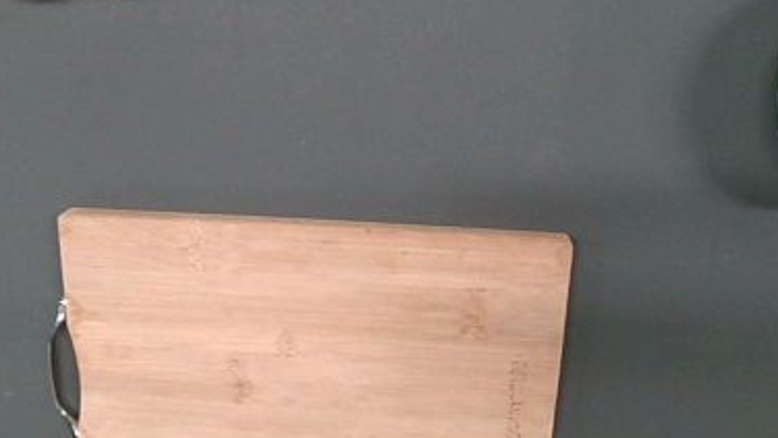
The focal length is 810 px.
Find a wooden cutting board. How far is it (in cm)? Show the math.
Position in the image: (299, 380)
Edges: (79, 366), (555, 396)
Size in the image = √((555 − 79)² + (396 − 366)²) = 477 px
Physical size ≈ 32.4 cm
Depth = focal length × physical size ÷ size in the image = 810 × 32.4 ÷ 477 = 55.0 cm
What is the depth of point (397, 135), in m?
0.501
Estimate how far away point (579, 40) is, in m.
0.477
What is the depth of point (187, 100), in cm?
50.4
